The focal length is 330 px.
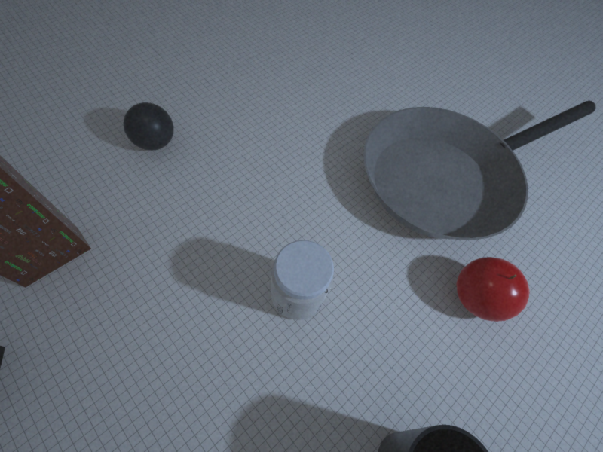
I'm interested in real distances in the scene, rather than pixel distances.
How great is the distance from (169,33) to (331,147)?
403 mm

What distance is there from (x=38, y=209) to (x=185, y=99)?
31.2 centimetres

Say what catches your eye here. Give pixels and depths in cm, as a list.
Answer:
- ball (148, 126): 45.4 cm
- pan (452, 170): 53.1 cm
- jar (301, 279): 32.6 cm

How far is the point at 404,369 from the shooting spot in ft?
1.264

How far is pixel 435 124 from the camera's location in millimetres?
549

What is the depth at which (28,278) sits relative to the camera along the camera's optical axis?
0.385 m

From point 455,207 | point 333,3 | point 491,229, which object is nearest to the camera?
point 491,229

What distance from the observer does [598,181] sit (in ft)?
1.810

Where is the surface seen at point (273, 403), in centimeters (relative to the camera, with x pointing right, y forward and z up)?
(-3.0, 35.7, -19.1)

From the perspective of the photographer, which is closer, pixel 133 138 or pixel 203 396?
pixel 203 396

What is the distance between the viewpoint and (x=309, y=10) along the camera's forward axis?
0.722 m

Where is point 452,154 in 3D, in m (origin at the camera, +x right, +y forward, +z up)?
(0.249, 0.549, 0.119)

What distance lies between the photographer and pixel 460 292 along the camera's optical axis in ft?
1.326

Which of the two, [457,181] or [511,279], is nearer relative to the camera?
[511,279]

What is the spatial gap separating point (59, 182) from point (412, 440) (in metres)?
0.525

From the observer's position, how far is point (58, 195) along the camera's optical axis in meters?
0.455

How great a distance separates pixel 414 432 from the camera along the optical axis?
0.278m

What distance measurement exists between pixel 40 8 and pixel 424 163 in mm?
784
